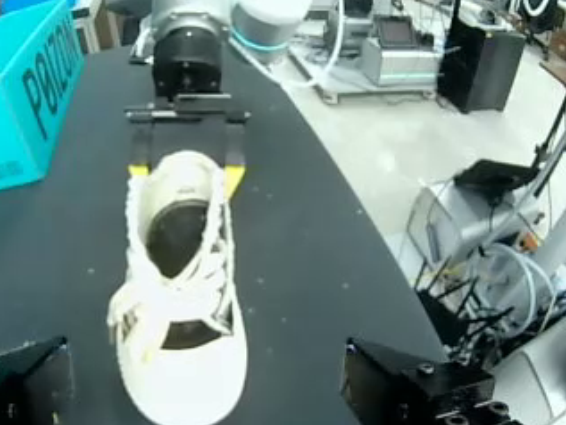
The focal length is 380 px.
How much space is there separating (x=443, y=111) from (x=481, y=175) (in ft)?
4.005

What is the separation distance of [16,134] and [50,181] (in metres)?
0.081

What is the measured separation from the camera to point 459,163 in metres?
1.734

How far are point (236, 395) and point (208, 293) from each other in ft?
0.256

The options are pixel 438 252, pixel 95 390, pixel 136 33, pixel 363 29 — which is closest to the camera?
pixel 95 390

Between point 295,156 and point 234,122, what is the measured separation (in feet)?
0.347

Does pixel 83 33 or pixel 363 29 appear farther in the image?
pixel 363 29

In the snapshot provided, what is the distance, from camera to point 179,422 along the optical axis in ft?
0.721

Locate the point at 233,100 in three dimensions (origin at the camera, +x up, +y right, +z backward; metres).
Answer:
(0.117, -0.050, -0.383)

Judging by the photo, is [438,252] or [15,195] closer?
[15,195]

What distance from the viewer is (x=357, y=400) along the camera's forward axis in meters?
0.096

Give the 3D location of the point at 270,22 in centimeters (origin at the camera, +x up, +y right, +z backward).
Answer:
(24.6, -0.7, -44.8)

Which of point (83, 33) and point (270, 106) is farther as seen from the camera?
point (83, 33)

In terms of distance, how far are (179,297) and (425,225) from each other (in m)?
1.025

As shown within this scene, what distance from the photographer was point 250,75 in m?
0.623

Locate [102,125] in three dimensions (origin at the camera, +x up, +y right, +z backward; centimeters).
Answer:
(13.1, -26.3, -50.3)

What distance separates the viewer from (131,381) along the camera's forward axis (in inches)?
8.77

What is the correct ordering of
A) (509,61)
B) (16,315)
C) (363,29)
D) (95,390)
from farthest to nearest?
1. (363,29)
2. (509,61)
3. (16,315)
4. (95,390)

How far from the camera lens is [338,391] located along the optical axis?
0.272 m

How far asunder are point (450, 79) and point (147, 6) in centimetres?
174.6

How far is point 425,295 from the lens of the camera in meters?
1.065

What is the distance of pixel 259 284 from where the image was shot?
1.106 ft

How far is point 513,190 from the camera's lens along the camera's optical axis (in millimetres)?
1061
